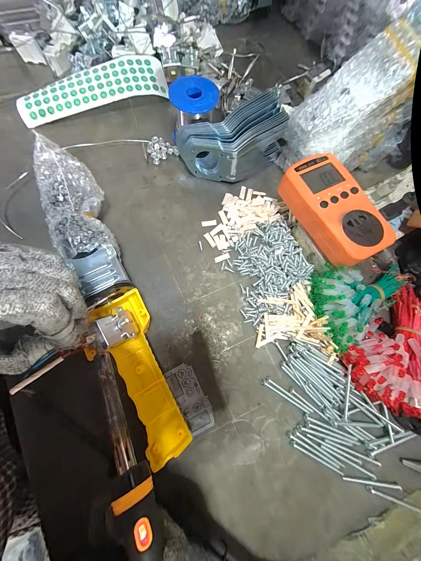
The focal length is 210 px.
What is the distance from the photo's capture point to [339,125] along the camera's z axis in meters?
0.23

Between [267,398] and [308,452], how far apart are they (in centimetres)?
6.1

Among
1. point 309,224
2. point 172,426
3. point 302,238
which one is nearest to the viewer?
point 172,426

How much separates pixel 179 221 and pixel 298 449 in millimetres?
293

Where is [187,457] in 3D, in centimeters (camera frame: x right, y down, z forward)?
(-2.3, 17.9, 20.9)

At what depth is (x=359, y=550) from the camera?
19.4 centimetres

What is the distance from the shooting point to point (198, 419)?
0.716 ft

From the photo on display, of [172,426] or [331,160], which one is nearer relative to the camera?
[172,426]

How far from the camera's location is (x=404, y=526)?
201 mm

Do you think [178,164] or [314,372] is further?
[178,164]

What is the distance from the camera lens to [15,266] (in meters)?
0.14

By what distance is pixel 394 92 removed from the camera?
20.8 cm

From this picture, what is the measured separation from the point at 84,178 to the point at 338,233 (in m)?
0.28

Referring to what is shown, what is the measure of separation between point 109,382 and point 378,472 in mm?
280

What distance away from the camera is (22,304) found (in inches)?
4.71

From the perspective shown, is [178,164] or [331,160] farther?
[178,164]

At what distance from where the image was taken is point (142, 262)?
0.26 m

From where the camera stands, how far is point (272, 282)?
0.26m

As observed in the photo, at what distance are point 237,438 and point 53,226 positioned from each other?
29.0 cm

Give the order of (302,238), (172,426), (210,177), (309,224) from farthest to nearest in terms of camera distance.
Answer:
(210,177) → (302,238) → (309,224) → (172,426)

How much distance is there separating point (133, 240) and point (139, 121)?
0.20 meters

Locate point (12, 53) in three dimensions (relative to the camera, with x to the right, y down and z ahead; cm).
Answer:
(-31.4, -35.9, 32.6)

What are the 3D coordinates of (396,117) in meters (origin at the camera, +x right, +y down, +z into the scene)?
(0.223, -0.196, 0.248)
